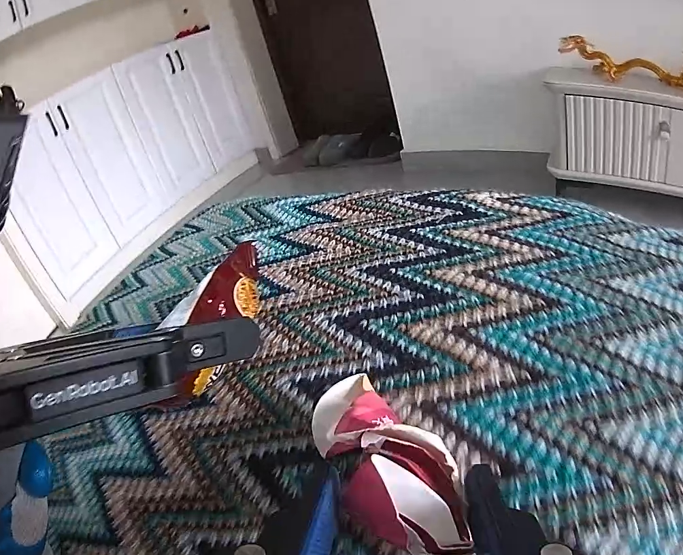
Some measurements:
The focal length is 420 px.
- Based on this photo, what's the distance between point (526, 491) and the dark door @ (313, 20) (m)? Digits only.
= 2.412
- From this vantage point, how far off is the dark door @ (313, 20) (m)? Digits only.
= 1.986
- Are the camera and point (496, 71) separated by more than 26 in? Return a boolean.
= True
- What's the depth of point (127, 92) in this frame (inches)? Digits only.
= 66.8
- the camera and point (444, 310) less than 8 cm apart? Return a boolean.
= False
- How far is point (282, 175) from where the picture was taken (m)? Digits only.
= 2.096
